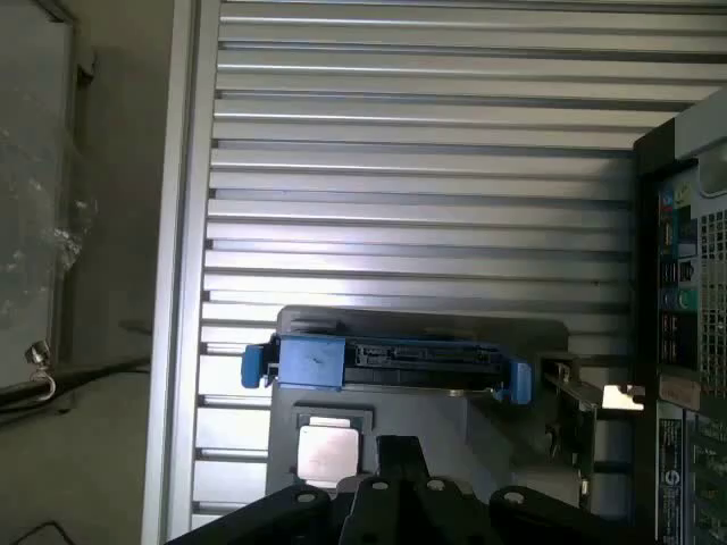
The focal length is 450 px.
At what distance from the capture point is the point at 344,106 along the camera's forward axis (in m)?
0.348

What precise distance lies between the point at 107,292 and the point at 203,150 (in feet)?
3.323

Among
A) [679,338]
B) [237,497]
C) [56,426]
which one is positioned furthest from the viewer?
[56,426]

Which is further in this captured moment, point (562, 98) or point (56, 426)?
point (56, 426)

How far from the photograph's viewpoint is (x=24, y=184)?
1.033 meters

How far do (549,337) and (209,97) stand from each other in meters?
0.320

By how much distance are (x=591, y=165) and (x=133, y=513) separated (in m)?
1.302

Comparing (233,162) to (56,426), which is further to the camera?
(56,426)

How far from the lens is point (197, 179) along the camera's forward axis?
0.347 m

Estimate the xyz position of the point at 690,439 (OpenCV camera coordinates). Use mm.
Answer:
(222, 110, 300)

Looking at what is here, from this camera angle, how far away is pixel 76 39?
1153 millimetres

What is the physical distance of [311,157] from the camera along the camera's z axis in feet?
1.135

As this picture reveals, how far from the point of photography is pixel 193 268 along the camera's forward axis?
1.125ft

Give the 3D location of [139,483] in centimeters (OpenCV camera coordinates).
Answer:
(-57.6, 53.0, 114.0)

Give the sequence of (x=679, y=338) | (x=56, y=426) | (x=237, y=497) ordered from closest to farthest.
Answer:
(x=679, y=338), (x=237, y=497), (x=56, y=426)

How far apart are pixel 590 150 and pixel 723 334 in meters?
0.159

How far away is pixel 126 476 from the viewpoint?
114.2 cm

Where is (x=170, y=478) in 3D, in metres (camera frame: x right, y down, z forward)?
(-0.145, 0.152, 0.336)

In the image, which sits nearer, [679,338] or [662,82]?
[679,338]

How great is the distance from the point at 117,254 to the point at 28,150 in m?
0.310

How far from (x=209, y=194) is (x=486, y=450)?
0.283 meters

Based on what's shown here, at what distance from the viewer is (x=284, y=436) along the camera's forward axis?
325mm

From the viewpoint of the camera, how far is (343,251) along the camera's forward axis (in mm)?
340
